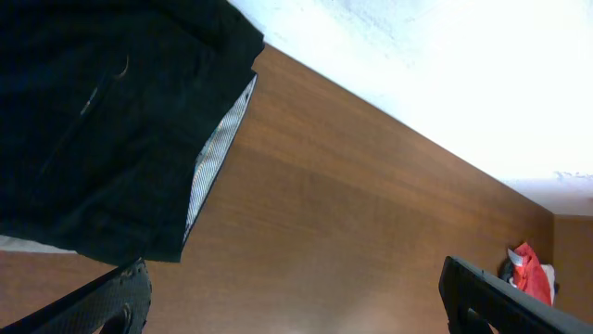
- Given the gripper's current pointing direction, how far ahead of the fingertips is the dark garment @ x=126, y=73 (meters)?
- Approx. 0.231 m.
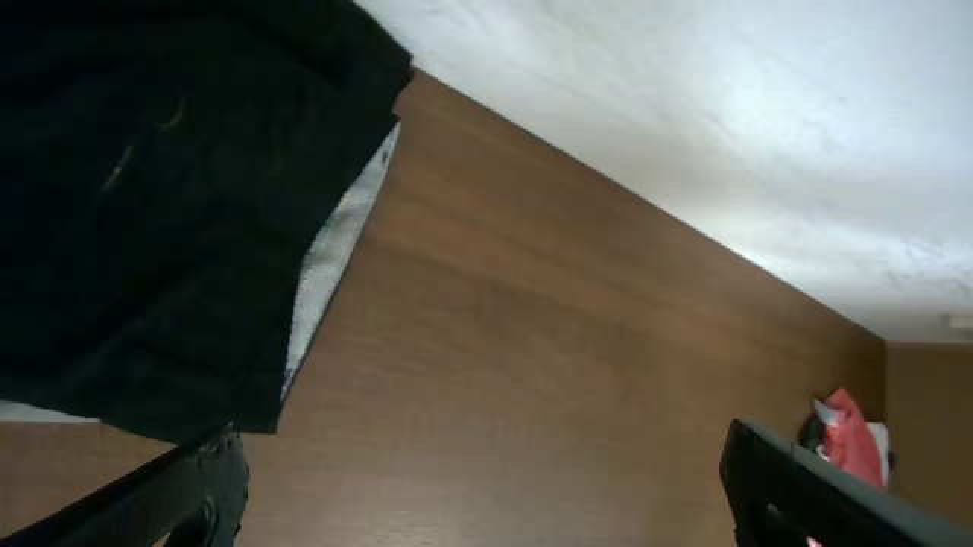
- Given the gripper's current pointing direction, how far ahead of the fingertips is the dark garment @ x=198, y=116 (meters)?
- Approx. 0.228 m.
